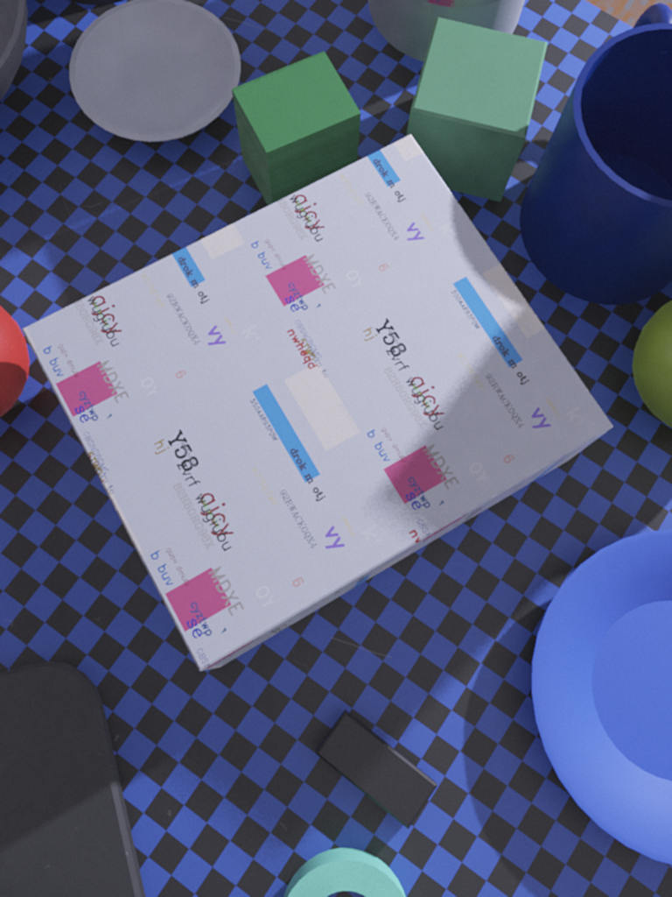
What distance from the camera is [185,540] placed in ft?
0.98

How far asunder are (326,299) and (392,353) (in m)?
0.04

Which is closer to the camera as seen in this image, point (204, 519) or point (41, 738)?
point (204, 519)

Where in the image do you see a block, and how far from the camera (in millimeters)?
(376,768), 328 millimeters

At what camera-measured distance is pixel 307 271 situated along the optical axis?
0.33m

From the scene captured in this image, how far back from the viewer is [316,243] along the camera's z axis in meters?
0.33

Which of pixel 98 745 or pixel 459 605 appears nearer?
pixel 98 745

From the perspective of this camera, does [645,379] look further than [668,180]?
No

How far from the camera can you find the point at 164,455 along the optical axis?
12.14 inches

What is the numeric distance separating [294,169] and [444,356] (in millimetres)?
130

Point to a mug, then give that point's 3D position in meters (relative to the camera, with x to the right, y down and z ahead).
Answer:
(589, 203), at (0.110, -0.106, 0.334)

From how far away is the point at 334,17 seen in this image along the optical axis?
0.44m

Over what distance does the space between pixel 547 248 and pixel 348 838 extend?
0.29 metres

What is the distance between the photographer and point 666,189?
410 mm

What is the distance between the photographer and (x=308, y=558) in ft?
0.98

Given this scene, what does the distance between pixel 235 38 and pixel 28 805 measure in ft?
1.32

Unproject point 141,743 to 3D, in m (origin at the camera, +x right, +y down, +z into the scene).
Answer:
(-0.086, 0.130, 0.339)

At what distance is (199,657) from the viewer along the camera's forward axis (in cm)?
28.9

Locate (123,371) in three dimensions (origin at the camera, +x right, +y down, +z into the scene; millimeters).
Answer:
(-88, -32, 317)
